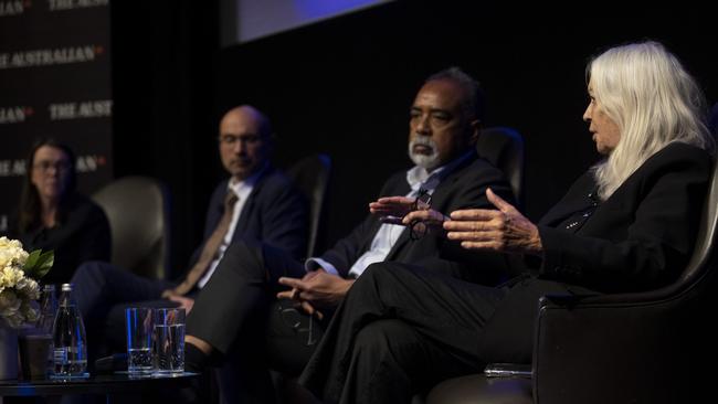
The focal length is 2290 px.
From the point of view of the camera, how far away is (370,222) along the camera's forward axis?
7.90 meters

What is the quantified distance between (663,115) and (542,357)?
0.86 metres

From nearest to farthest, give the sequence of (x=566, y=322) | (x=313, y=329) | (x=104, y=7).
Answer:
(x=566, y=322)
(x=313, y=329)
(x=104, y=7)

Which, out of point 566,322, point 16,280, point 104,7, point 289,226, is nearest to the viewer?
point 566,322

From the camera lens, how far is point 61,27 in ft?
40.3

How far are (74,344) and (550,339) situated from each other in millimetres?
1526

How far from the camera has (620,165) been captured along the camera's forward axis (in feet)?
17.5

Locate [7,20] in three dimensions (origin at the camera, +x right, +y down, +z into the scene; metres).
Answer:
(-1.94, -1.00, 12.62)

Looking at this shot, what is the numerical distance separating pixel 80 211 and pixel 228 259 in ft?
10.2

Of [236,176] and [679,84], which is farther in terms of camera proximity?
[236,176]

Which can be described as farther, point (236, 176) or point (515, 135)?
point (236, 176)

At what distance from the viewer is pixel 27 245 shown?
9.83 meters

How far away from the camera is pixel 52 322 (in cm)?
583

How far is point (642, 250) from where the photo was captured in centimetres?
470

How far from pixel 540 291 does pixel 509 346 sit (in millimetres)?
144

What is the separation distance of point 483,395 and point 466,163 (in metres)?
2.58

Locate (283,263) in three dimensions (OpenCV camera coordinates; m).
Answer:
(-0.23, 0.19, 7.00)

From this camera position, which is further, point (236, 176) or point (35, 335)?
point (236, 176)

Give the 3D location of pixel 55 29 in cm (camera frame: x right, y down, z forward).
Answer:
(-163, -93, 1231)

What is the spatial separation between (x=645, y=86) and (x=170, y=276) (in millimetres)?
4961

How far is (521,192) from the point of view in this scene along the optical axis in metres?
7.35

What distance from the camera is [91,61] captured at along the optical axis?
39.7ft

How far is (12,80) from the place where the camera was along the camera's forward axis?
12508 mm
